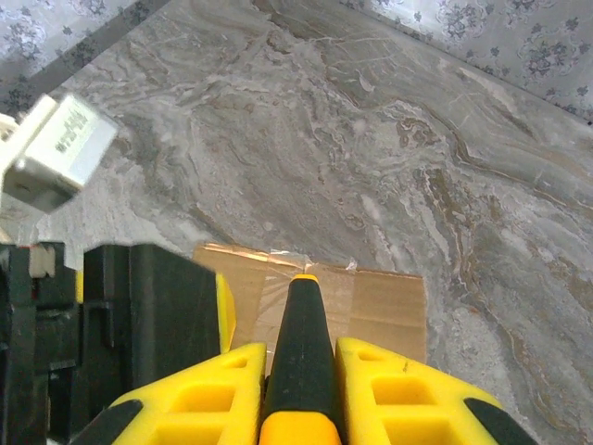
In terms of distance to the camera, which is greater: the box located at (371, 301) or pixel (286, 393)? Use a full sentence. Between pixel (286, 393) and the box located at (371, 301), the one that lies farther from the camera is the box located at (371, 301).
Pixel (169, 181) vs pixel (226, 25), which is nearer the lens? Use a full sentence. Between pixel (169, 181) and pixel (226, 25), the one more in the foreground is pixel (169, 181).
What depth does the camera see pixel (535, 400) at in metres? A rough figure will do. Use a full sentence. Pixel (535, 400) has a depth from the camera of 0.32 metres.
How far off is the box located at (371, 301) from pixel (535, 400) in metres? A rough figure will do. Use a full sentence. The box located at (371, 301) lies at a distance from pixel (535, 400) of about 0.24 metres.
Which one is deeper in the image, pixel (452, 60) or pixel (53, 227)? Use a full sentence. Out of pixel (53, 227) and pixel (452, 60), the one further from the camera is pixel (452, 60).
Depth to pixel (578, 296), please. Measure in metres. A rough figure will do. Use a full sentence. Pixel (578, 296) lies at roughly 0.36 metres from the camera.
